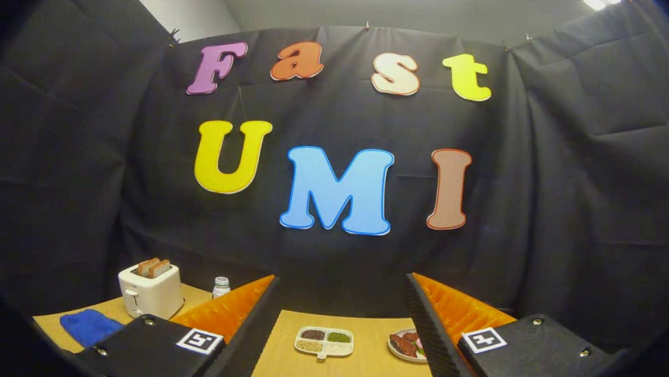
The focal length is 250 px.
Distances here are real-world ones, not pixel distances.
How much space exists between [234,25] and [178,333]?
126.68 inches

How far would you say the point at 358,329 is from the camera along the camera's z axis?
26.54 inches

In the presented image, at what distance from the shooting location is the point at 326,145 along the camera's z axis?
0.778 meters

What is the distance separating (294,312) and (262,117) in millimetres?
761

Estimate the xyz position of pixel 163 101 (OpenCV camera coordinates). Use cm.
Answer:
(-75.2, -42.3, 86.5)

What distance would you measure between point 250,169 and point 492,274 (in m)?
0.900

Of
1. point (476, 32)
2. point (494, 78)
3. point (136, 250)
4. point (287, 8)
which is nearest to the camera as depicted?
point (494, 78)

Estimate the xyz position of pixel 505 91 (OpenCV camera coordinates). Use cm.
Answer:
(62.3, -40.5, 71.0)

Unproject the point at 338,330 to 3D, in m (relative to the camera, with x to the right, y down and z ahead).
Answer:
(0.005, 0.484, 0.643)

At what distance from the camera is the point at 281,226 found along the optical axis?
77.9 centimetres

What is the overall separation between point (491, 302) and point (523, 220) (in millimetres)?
343

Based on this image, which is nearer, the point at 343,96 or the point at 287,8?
the point at 343,96

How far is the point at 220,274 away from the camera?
2.615 feet

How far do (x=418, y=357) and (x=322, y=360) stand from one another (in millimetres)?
237

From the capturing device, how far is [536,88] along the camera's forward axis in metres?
0.633

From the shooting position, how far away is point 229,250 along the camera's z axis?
79.5 cm

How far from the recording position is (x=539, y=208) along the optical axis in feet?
2.072

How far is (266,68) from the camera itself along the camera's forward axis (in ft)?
2.694

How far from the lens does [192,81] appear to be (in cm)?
85.5

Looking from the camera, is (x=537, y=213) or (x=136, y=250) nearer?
(x=537, y=213)

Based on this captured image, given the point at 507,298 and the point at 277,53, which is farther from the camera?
the point at 277,53

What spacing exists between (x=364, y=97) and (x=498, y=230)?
0.669 metres

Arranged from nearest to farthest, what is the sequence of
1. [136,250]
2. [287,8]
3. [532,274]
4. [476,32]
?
[532,274]
[136,250]
[476,32]
[287,8]
